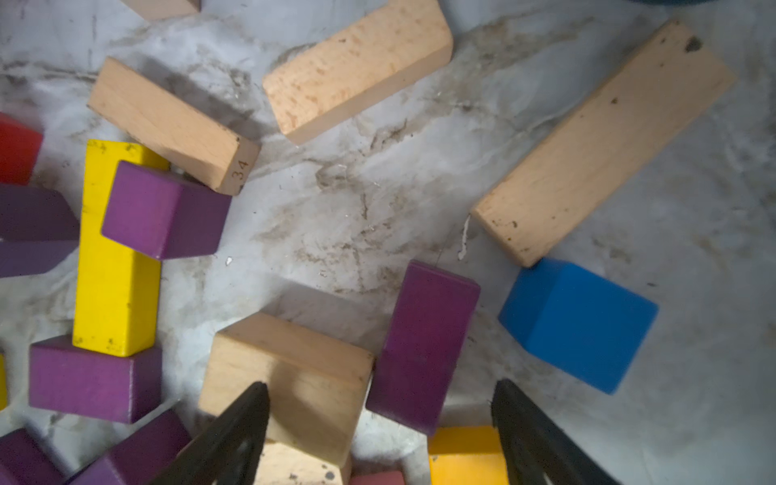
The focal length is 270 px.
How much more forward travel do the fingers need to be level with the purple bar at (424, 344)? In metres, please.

0.015 metres

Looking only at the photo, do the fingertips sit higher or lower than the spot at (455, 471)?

higher

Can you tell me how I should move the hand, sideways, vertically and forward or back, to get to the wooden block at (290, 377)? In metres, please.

left: 0.034 metres / up: 0.003 metres / forward: 0.004 metres

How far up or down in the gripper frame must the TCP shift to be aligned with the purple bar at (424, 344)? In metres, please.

up: 0.007 metres

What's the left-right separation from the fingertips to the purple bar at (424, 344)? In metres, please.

right: 0.016 metres

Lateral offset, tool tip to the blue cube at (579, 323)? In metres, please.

right: 0.060 metres

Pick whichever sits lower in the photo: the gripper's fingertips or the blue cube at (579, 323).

the gripper's fingertips

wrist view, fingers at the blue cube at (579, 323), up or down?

up

